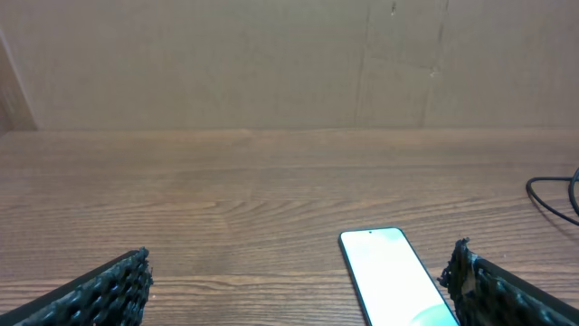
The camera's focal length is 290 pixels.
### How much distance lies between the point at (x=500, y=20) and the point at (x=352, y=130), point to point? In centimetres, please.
That's roughly 33.9 cm.

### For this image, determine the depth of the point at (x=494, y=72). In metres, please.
Approximately 0.590 m.

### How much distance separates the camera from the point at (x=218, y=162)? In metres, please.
It's about 0.494 m away.

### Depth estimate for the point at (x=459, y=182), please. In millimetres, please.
Maybe 445 mm.

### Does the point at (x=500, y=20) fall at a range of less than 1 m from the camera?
Yes.

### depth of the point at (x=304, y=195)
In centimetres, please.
It's about 41.6 cm away.

